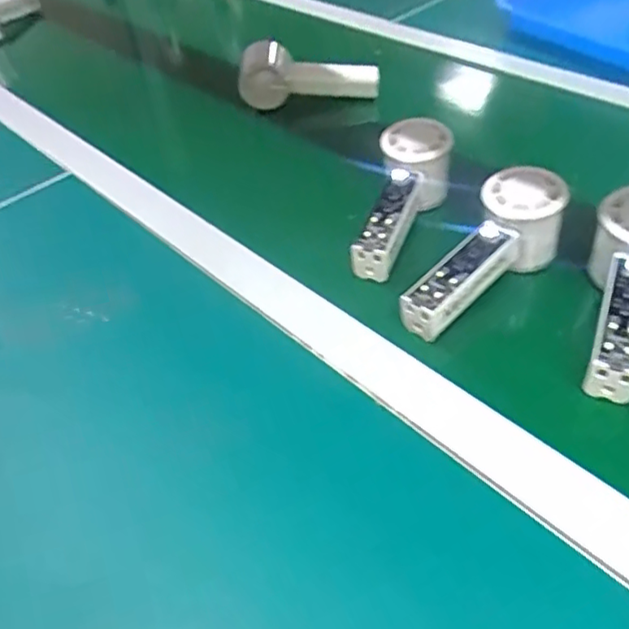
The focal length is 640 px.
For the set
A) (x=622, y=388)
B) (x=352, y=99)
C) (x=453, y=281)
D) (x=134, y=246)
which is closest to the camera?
(x=622, y=388)

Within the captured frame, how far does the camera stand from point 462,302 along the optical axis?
0.438 m

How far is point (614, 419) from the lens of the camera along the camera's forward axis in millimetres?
391

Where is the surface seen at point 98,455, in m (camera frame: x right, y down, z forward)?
(-0.177, 0.116, 0.521)

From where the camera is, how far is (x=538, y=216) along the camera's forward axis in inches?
17.62

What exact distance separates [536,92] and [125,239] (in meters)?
0.875

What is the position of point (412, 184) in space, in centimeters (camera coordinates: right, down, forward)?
(7.8, -10.3, 50.7)

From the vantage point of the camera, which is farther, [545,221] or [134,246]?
[134,246]

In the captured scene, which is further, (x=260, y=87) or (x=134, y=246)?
(x=260, y=87)

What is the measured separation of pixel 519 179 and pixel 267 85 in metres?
0.412

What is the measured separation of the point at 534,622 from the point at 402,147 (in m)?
0.363

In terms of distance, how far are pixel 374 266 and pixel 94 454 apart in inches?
10.85

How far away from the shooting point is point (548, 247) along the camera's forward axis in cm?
47.8

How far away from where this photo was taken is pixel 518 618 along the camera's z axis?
1.094ft

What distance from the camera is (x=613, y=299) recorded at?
0.404 m

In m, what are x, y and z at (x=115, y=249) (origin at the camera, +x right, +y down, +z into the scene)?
(-0.181, -0.060, 0.578)

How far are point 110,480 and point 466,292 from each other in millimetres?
322

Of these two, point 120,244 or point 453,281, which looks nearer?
point 453,281

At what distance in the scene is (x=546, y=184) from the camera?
0.467 metres

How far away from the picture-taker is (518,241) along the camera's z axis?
456 millimetres

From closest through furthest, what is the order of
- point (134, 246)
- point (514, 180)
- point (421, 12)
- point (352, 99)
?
point (514, 180), point (134, 246), point (352, 99), point (421, 12)

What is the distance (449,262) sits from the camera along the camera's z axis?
0.443 metres

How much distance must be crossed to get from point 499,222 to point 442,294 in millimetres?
78
